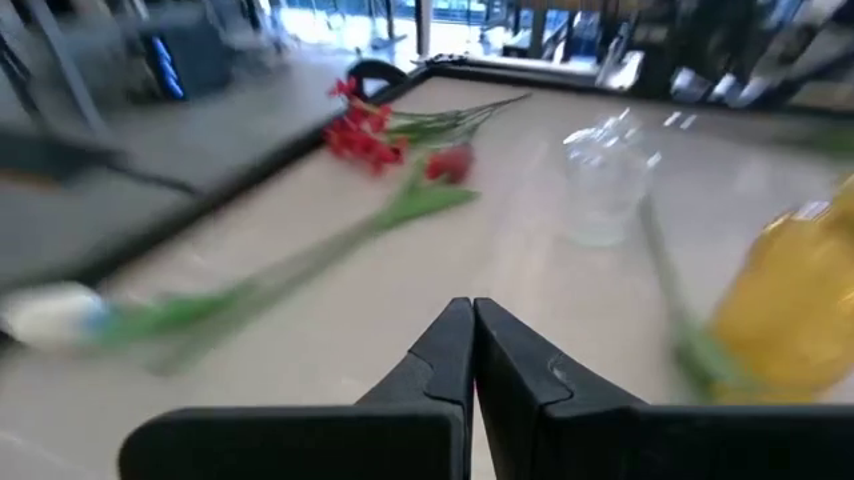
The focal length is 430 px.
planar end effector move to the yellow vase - 166 millimetres to the right; 57 millimetres down
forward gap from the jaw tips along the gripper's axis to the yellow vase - 93 millimetres
